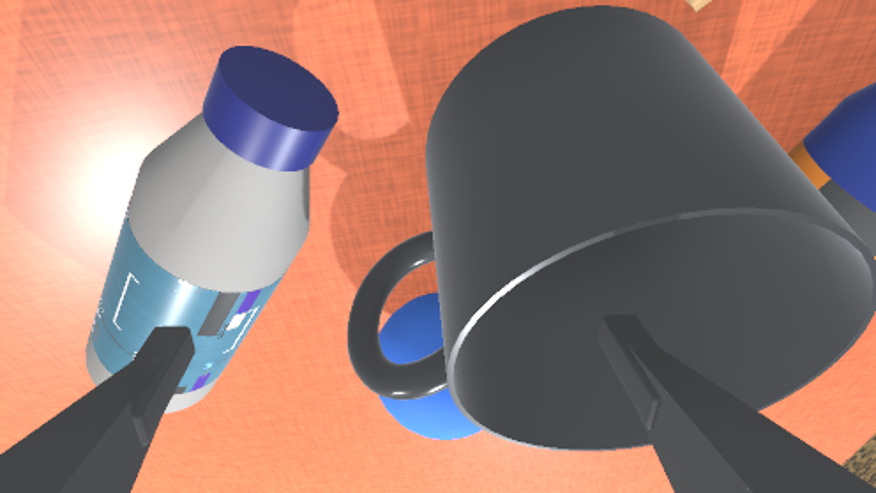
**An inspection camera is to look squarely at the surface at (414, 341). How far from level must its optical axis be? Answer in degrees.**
13

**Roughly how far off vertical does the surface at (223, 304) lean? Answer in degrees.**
70

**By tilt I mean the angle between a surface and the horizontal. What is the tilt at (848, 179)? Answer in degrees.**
68

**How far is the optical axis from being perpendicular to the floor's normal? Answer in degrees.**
45

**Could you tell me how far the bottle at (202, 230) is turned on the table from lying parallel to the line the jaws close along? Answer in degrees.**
59

